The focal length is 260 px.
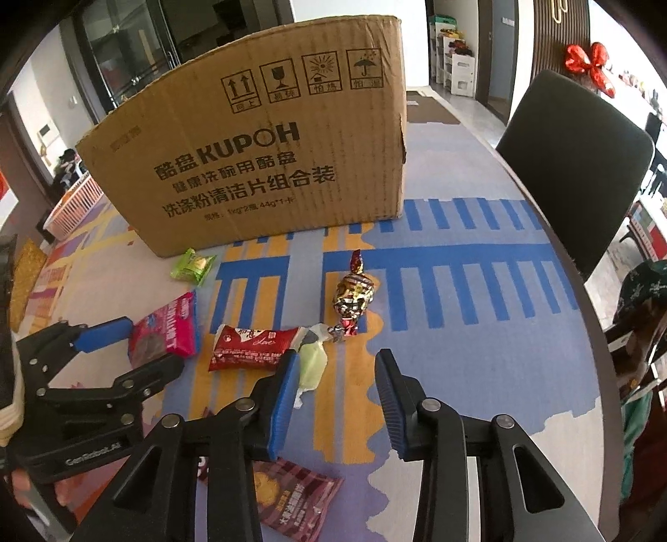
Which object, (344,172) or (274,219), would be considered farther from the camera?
(274,219)

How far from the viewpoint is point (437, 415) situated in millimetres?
71

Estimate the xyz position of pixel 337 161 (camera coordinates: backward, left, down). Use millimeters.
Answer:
(-143, 0, -76)

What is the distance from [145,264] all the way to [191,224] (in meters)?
0.097

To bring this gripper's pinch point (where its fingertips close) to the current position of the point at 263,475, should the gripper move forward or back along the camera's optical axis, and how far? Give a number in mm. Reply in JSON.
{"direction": "back", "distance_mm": 27}

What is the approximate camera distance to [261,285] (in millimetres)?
179

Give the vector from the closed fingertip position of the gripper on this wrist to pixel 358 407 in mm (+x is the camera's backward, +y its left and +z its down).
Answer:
(3, -10, 28)

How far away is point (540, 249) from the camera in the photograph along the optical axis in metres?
0.160

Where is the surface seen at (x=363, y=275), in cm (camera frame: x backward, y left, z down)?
(-15.7, -1.6, -0.7)

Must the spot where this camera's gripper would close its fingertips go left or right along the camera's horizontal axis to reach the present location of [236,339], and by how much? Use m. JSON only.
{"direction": "left", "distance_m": 0.058}

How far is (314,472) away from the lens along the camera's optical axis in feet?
0.340

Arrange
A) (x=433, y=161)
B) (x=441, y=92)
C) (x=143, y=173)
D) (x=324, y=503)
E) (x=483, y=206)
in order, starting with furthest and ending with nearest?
(x=441, y=92) > (x=433, y=161) > (x=483, y=206) > (x=143, y=173) > (x=324, y=503)

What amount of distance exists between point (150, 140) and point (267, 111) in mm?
79

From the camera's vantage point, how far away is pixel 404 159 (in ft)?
0.467

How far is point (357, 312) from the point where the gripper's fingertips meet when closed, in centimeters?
2.7

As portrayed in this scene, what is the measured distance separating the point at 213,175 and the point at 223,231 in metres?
0.057

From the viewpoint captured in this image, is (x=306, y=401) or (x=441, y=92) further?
(x=441, y=92)

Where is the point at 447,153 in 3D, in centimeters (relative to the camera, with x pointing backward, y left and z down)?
(-24.4, -12.5, -15.2)

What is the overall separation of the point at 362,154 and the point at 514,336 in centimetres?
14.6

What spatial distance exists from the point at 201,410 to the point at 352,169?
18.1 cm

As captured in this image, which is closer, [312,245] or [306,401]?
[306,401]

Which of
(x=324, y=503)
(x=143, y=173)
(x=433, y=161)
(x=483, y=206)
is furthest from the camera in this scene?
(x=433, y=161)

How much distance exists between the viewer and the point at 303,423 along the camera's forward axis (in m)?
0.125

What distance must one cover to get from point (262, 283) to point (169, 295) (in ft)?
0.299

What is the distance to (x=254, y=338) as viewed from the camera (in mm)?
137

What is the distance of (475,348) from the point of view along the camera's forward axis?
0.132 meters

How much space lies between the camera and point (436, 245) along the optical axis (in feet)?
0.577
